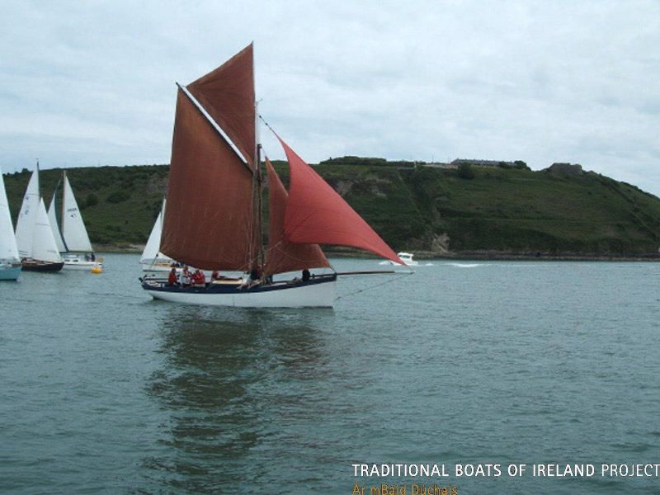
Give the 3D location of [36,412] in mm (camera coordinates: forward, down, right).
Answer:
(18109, 4273, -7615)

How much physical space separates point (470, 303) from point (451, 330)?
16289mm

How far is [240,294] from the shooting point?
4066cm

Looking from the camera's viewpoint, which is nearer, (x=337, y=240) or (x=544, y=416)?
(x=544, y=416)

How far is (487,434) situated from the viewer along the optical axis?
17062 millimetres

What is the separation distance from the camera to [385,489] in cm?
1363

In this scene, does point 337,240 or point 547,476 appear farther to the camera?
point 337,240

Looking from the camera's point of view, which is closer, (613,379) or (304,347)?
(613,379)

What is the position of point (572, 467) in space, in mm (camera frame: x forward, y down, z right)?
(14898, 4696, 5172)

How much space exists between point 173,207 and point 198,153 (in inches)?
153

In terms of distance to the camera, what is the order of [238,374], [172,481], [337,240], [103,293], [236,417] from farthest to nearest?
[103,293] > [337,240] > [238,374] > [236,417] > [172,481]

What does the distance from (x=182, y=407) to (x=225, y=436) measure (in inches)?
114

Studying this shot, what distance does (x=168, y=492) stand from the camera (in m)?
13.2

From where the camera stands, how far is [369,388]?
70.5 feet

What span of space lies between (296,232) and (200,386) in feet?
54.9

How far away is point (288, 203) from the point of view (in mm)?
37500

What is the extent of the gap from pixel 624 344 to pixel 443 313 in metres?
13.4

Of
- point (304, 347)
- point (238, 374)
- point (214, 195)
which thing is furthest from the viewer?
point (214, 195)

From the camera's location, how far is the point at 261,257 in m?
41.6

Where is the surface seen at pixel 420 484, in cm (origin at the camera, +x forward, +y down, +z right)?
(1394, 474, 181)

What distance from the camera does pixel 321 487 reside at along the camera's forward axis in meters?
13.5

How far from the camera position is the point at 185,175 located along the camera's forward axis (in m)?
42.6

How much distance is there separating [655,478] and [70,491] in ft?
38.4
